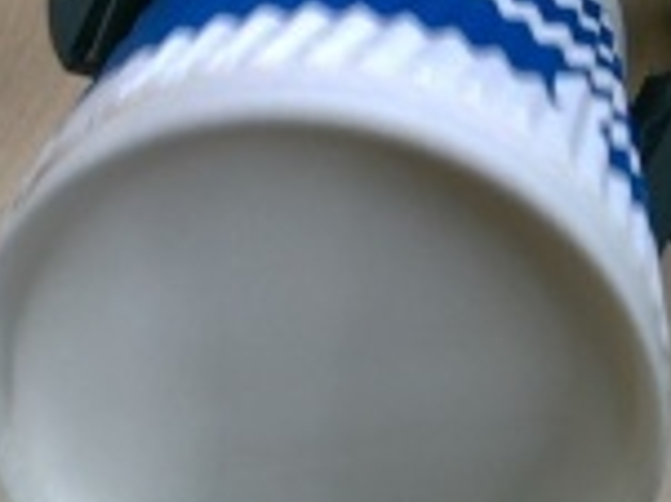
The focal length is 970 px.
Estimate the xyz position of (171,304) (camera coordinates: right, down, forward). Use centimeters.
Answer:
(-1.2, 0.4, 7.1)

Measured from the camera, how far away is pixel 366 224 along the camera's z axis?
0.217 feet

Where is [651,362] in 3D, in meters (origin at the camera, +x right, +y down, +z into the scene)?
(0.025, 0.009, 0.079)

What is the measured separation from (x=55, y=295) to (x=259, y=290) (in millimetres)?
16

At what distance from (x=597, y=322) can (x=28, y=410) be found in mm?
46

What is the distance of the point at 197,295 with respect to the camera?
7.0 cm

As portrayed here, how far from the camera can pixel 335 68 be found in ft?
0.21

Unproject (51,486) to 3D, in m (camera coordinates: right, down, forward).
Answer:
(-0.026, 0.021, 0.086)

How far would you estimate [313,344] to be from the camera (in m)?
0.07

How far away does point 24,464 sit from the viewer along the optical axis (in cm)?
8.0

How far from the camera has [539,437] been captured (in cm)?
8.5

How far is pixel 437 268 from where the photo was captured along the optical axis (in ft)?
0.22

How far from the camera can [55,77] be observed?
0.838 feet

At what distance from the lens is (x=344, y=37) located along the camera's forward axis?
6.9cm
